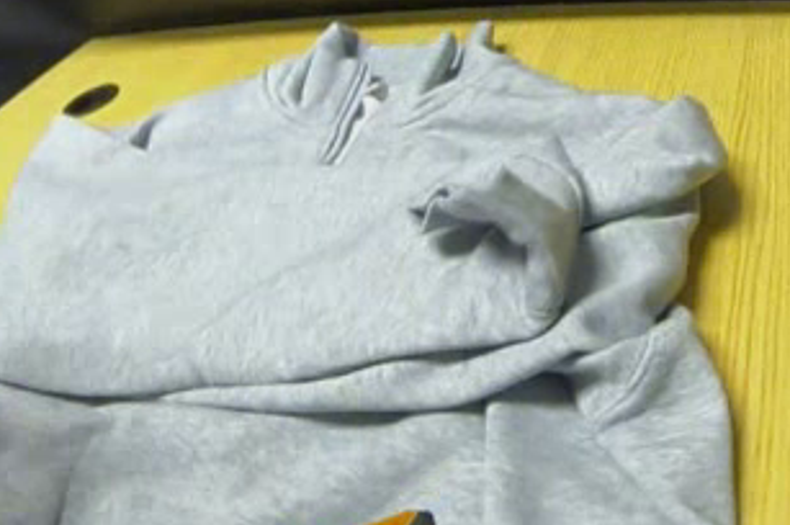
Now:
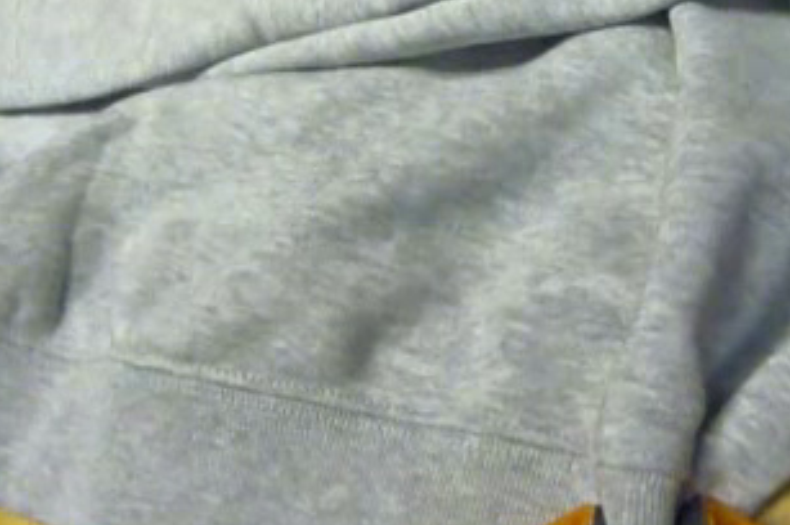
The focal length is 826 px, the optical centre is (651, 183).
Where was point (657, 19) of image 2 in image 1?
[471, 408]
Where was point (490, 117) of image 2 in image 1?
[354, 473]
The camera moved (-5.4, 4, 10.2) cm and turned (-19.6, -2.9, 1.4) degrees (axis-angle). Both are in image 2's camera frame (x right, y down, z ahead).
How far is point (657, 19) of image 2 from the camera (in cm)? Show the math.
Same point in image 1: (471, 408)
Lens distortion: too large to triangulate
Depth: about 21.8 cm
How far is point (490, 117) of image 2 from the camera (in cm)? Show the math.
Same point in image 1: (354, 473)
Lens distortion: too large to triangulate
Depth: about 20.7 cm
